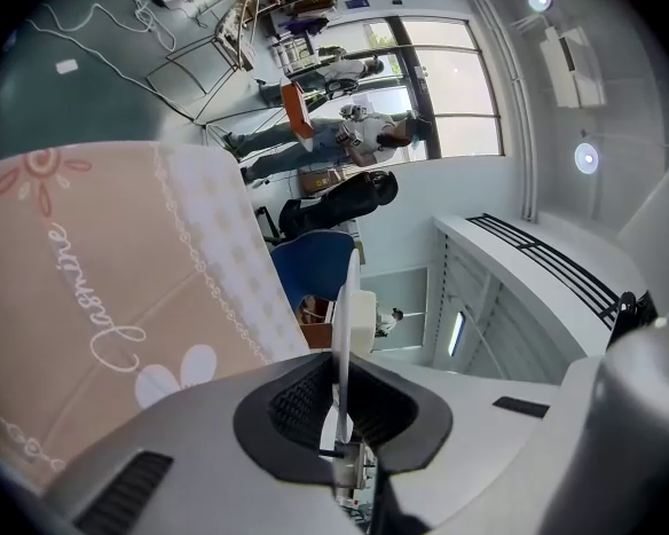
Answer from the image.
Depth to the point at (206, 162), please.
235mm
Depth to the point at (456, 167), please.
2728mm
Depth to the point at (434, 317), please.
4344mm
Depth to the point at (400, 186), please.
3085mm
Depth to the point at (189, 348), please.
178mm
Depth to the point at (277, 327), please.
394mm
